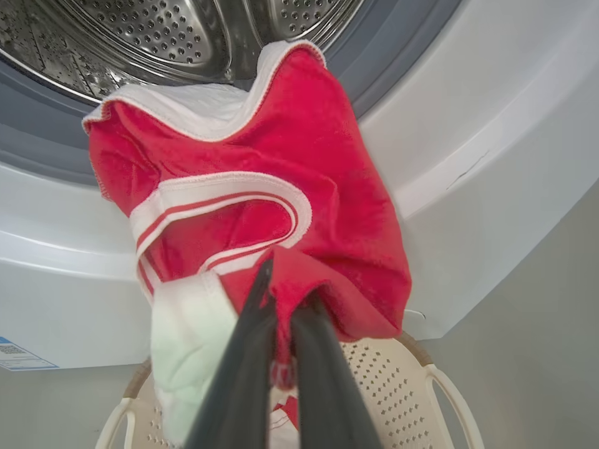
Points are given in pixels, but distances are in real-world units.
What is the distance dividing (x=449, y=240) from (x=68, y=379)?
528 mm

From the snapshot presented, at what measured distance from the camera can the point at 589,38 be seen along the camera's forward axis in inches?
6.10

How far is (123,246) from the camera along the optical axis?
0.796 ft

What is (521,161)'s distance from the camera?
208 mm

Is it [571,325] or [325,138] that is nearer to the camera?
[325,138]

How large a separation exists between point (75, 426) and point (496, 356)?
61.2 centimetres

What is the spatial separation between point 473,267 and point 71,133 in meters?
0.370

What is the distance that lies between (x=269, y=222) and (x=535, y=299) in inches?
22.54

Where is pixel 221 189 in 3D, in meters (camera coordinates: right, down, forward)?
(-0.042, -0.018, 0.163)

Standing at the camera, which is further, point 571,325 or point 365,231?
point 571,325

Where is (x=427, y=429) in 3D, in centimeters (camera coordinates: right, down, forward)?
(12.8, 20.4, 29.0)

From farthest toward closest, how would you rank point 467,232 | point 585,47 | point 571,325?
point 571,325, point 467,232, point 585,47

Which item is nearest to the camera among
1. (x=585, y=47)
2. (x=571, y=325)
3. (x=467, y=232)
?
(x=585, y=47)

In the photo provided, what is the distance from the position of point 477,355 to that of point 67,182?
0.552 meters

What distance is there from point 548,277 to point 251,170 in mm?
632

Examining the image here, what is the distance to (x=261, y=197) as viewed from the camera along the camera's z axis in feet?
0.539

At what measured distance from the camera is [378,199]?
0.167 metres

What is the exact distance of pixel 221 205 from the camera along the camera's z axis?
0.535 ft

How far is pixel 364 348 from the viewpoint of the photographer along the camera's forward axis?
0.366 meters

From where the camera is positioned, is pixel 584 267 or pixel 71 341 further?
pixel 584 267

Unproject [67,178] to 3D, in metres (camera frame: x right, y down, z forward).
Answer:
(-0.153, -0.030, 0.192)

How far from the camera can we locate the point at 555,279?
1.820ft

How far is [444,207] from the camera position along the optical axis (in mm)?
231
